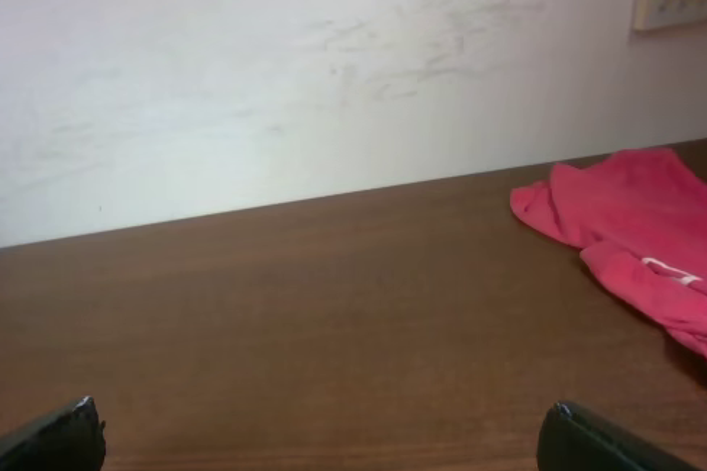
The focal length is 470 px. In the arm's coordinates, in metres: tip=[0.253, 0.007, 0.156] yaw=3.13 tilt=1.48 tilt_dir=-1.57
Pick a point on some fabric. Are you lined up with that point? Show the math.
Fabric: pixel (680, 238)
Going straight down, the gripper lands: below the picture
Gap right in the picture ≈ 0.280 m
Gap up in the picture ≈ 0.286 m
Picture right, in the arm's axes = (cos(yaw), sin(yaw)) = (cos(3.13), sin(3.13)) = (-1.000, 0.012)
Picture up, in the arm's axes = (-sin(yaw), cos(yaw)) = (-0.012, -1.000)
Move = gap right * picture right + gap up * picture up = 0.280 * (-1.000, 0.012) + 0.286 * (-0.012, -1.000) = (-0.283, -0.283) m
Goal = tip + move = (0.253, 0.007) + (-0.283, -0.283) = (-0.030, -0.276) m
Distance to move = sqrt((-0.283)^2 + (-0.283)^2) = 0.400 m
Lined up (within 0.02 m)? 0.400 >= 0.02, so no
